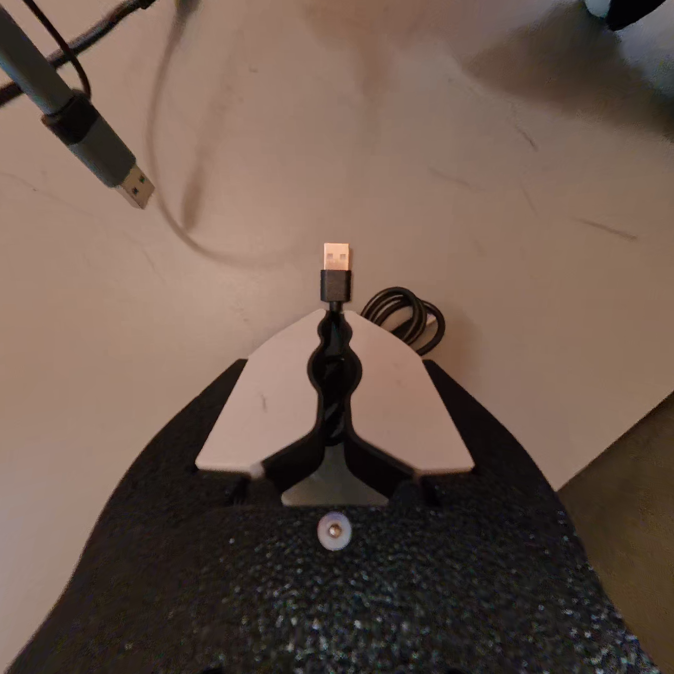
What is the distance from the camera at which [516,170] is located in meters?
0.142

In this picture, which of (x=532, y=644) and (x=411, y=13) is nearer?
(x=532, y=644)

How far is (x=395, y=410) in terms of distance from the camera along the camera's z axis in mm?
76

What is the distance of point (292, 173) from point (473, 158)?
90 mm

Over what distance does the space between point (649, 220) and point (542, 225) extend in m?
0.058

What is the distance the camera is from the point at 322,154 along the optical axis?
0.450ft

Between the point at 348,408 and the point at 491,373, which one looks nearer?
the point at 348,408

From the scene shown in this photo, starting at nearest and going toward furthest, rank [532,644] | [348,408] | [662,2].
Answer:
1. [532,644]
2. [348,408]
3. [662,2]

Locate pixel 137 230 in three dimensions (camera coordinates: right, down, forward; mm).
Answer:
(-96, -52, 137)

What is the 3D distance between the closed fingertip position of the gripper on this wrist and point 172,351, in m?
0.085

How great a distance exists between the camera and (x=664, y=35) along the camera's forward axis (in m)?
0.138

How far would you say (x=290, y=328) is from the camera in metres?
0.111

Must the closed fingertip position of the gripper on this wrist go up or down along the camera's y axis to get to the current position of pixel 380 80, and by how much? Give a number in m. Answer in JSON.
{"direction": "up", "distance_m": 0.112}

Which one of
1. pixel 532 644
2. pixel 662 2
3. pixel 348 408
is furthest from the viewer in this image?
pixel 662 2

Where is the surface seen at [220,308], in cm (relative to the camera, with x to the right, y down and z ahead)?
(-5.9, -1.4, 14.2)

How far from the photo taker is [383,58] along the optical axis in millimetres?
134

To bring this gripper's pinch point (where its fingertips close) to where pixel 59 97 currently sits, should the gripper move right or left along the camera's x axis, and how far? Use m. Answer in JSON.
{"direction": "left", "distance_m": 0.076}

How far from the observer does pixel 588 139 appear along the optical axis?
5.59 inches

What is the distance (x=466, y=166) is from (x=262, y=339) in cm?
13.5

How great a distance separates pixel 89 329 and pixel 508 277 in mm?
214

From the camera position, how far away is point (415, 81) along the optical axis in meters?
0.135

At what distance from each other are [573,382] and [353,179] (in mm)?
160

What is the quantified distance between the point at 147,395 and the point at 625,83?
0.286 meters

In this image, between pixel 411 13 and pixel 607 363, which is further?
pixel 607 363

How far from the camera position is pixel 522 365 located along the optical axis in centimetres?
15.3

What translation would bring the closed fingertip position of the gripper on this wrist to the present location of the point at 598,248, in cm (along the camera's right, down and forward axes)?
(13.7, -3.6, 0.5)

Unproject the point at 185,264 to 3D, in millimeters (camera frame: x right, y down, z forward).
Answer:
(-75, -36, 139)
